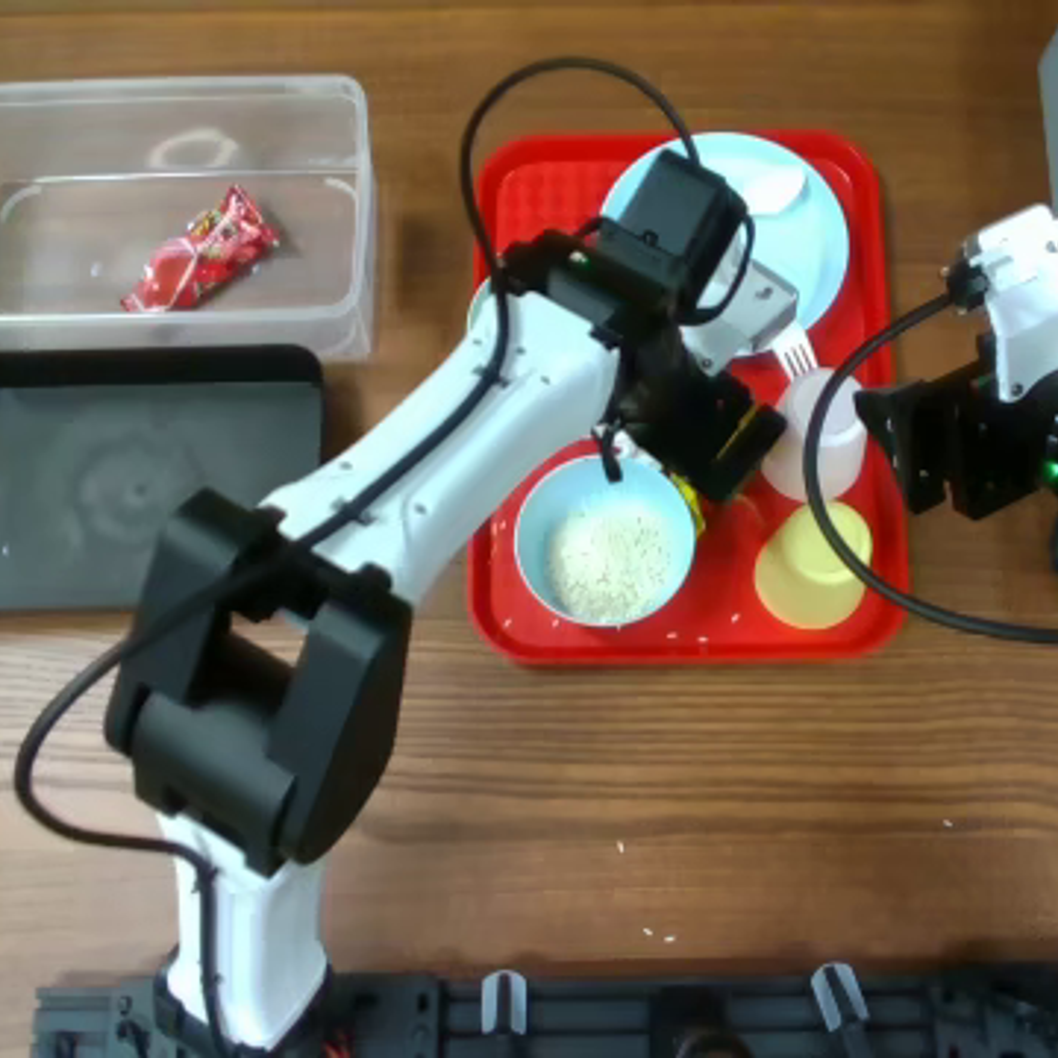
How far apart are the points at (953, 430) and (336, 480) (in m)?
0.29
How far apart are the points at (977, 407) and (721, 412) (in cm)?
18.6
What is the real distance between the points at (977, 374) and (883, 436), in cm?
7.3
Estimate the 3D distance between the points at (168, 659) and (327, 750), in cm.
6.9
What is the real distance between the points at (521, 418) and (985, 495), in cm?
23.6
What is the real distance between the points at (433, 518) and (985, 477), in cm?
27.9
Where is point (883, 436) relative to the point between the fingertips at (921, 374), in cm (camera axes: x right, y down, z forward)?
-2.7, 3.6, -3.3
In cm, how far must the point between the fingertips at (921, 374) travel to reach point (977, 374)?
9.4
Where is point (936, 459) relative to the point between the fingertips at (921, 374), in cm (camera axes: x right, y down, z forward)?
-1.0, 5.0, -7.9
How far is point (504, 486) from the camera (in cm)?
56.3
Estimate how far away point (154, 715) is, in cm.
49.6
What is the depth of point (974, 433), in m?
0.63
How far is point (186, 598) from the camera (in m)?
0.47
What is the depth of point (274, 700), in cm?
50.1
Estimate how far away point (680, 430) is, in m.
0.78
